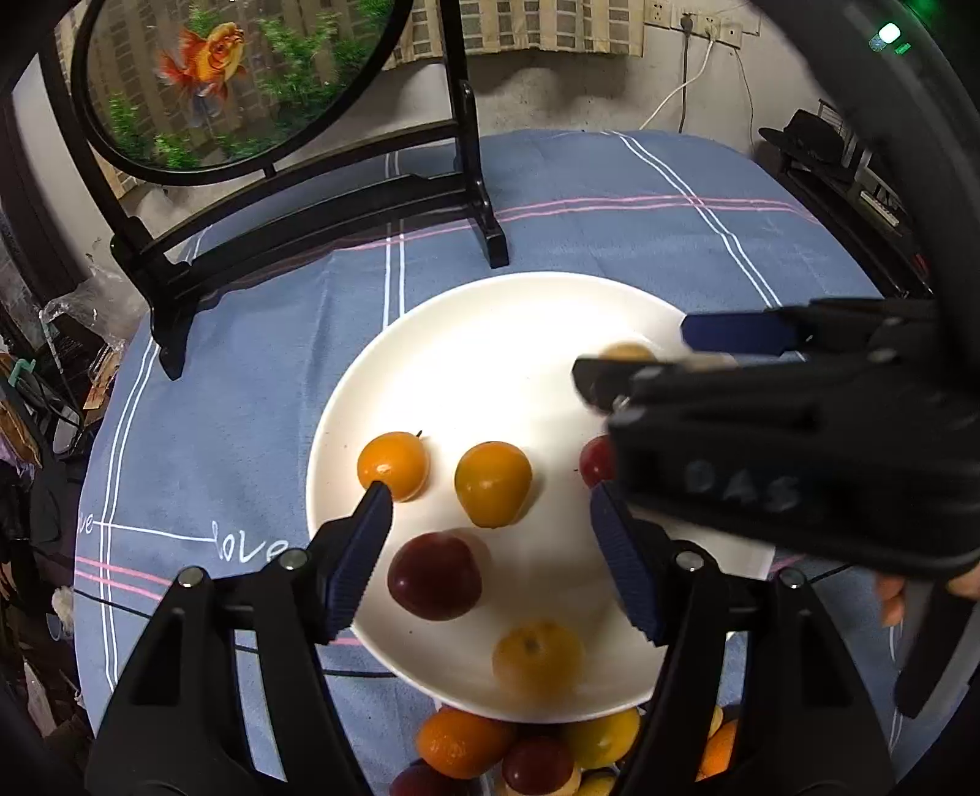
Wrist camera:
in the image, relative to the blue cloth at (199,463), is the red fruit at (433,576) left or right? right
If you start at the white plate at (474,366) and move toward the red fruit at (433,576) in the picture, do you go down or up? down
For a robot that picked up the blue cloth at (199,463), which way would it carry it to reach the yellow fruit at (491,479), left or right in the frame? right
